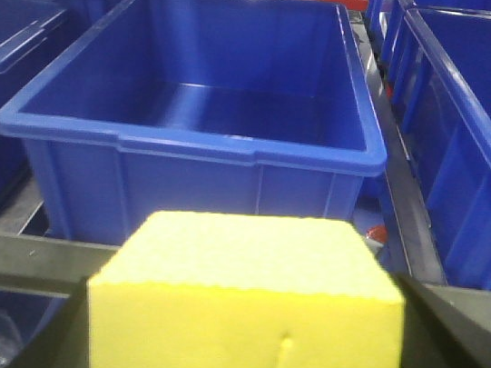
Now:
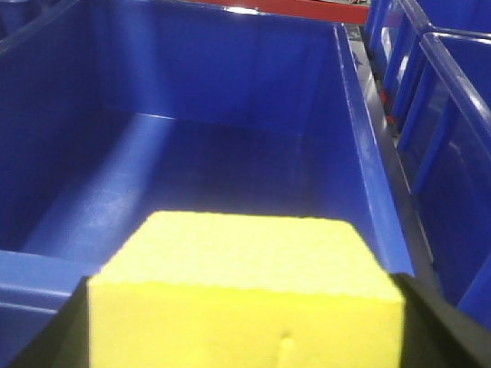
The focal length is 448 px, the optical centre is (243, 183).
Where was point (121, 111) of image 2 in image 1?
[169, 82]
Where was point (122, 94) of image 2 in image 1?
[170, 68]
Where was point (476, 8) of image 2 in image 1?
out of view
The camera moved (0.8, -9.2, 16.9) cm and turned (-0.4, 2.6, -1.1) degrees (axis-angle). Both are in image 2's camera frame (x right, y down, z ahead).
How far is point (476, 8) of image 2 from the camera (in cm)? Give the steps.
Same point in image 1: out of view, so can't triangulate
Depth by eye ~ 98.8 cm
